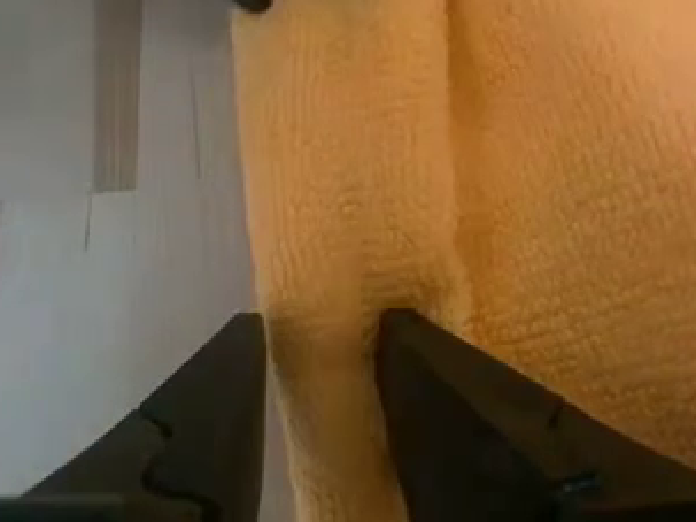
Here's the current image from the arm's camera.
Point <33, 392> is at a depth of 123 millimeters.
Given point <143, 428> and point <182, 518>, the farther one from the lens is point <143, 428>.
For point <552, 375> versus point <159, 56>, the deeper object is point <159, 56>.
